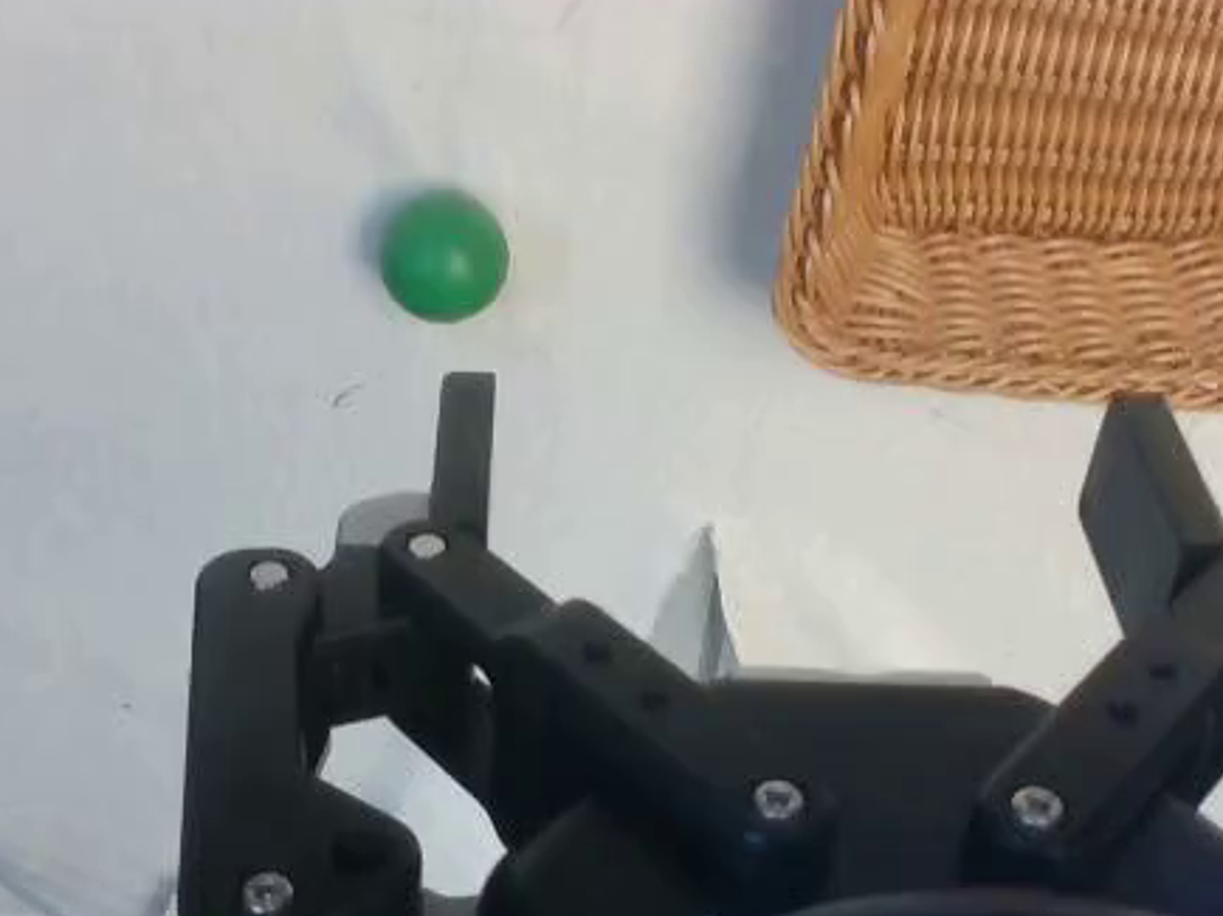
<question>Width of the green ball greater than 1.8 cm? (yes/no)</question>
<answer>yes</answer>
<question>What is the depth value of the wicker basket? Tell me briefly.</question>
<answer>56.7 cm.</answer>
